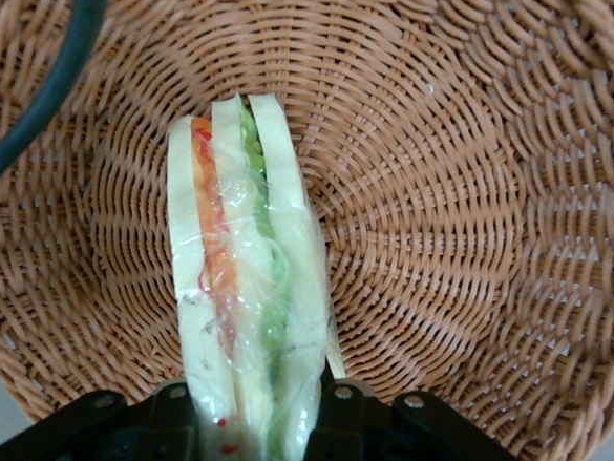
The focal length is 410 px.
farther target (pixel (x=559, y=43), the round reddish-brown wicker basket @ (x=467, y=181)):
the round reddish-brown wicker basket @ (x=467, y=181)
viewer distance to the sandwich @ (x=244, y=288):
124mm
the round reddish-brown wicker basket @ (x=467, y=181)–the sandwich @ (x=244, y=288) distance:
113mm
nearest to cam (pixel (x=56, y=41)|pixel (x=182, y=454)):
pixel (x=182, y=454)
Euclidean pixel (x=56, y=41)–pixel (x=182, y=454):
168mm
